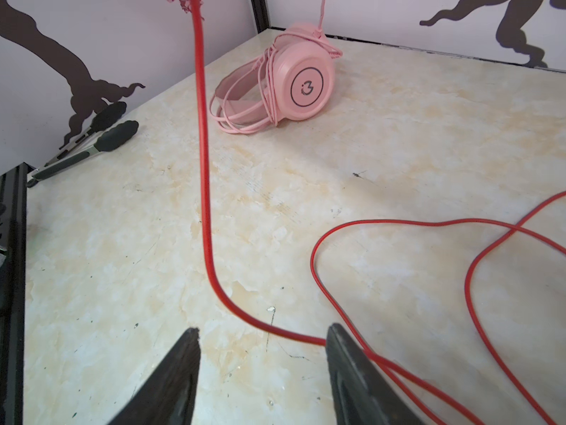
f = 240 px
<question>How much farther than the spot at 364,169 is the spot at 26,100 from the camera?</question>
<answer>15.4 cm</answer>
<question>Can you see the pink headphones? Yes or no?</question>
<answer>yes</answer>
